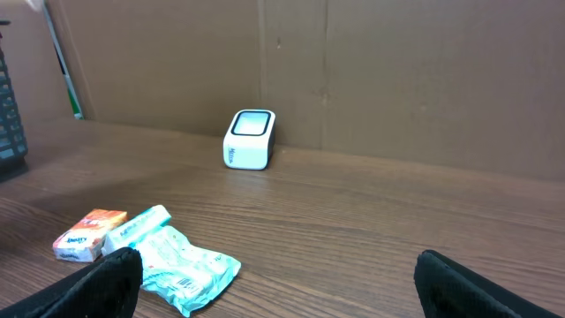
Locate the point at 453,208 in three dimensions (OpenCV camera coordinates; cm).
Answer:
(26.8, 7.7, 43.9)

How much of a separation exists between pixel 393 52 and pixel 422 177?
0.238 meters

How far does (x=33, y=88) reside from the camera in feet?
2.921

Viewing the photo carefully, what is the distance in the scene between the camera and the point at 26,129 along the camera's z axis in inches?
33.10

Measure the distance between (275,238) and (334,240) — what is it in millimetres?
77

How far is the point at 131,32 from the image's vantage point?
73.6cm

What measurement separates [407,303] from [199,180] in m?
0.385

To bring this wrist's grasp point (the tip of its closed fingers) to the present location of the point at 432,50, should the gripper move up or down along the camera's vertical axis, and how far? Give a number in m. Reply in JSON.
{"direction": "up", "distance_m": 0.224}

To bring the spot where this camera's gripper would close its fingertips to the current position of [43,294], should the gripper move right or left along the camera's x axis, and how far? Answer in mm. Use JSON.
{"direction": "left", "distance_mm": 52}

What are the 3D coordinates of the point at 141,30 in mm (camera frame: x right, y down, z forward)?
(-351, -324, 722)

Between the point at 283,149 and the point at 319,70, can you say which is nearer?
the point at 319,70

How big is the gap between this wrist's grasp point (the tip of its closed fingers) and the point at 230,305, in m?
0.235

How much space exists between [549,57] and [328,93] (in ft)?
1.171

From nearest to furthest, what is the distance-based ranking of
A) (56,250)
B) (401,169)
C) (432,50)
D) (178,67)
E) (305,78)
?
(56,250), (432,50), (401,169), (305,78), (178,67)

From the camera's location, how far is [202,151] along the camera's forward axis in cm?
66.2

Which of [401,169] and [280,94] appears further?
[280,94]

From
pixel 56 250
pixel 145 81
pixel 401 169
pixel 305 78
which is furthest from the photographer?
pixel 145 81

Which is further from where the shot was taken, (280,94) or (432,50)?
(280,94)

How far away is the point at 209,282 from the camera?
29.1cm

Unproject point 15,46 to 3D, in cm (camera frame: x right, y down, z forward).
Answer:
(-77.4, -32.6, 83.2)

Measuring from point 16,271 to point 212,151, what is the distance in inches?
15.29

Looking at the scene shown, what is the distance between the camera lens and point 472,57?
0.483 metres

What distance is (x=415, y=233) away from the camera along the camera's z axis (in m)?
0.387

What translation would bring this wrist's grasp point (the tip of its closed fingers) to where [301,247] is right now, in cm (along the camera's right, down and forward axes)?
(2.8, 8.1, 27.3)

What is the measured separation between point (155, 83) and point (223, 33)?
0.262 metres

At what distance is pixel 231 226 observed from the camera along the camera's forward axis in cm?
40.8

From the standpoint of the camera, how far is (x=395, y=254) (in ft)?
1.153
